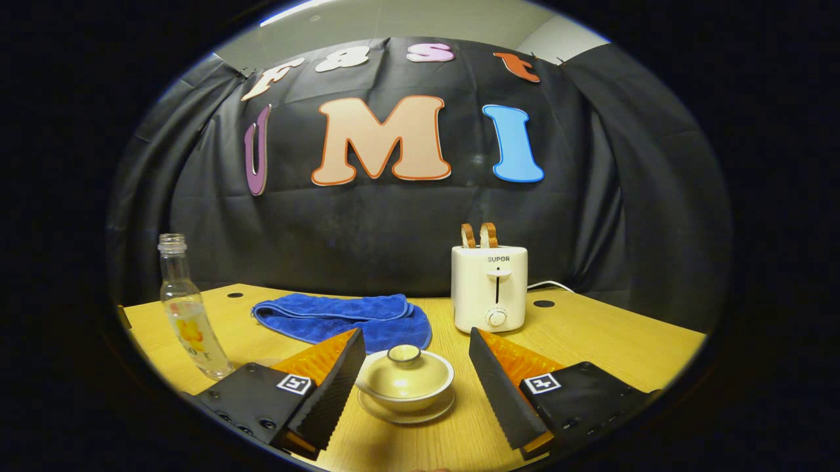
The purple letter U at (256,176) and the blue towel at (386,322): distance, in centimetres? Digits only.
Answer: 62.4
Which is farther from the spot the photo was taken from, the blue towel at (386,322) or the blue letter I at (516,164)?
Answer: blue letter I
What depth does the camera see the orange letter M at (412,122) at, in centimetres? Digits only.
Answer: 52.2
